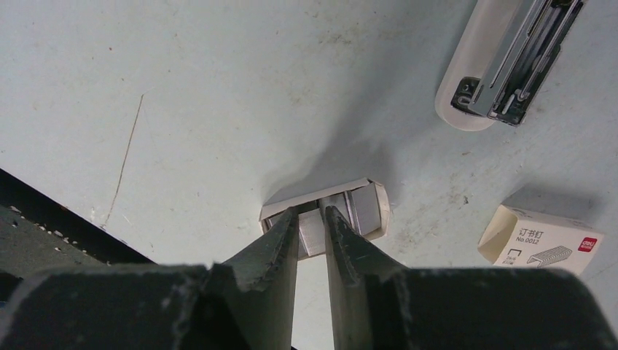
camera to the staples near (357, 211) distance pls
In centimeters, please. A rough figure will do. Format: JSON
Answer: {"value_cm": 16}
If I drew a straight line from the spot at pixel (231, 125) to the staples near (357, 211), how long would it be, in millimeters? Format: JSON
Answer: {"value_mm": 74}
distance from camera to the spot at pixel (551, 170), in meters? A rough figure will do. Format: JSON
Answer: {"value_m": 0.16}
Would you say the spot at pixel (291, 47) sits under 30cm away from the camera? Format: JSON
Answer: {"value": true}
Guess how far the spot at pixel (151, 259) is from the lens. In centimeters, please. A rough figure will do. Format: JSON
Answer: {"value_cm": 17}
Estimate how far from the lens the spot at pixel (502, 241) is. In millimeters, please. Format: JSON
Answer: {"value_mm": 163}
